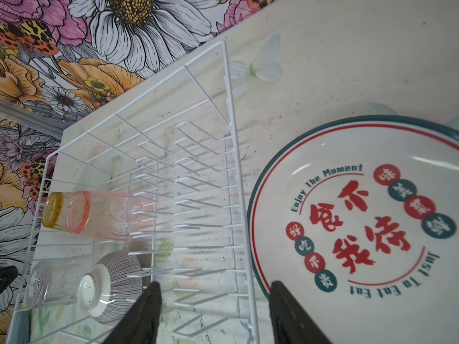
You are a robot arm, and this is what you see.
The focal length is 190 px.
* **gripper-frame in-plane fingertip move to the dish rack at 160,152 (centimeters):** left 11.0 / down 4.3
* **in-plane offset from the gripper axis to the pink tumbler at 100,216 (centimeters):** left 17.4 / down 9.2
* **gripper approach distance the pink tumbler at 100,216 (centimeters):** 18.5
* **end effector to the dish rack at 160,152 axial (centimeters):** 32.7
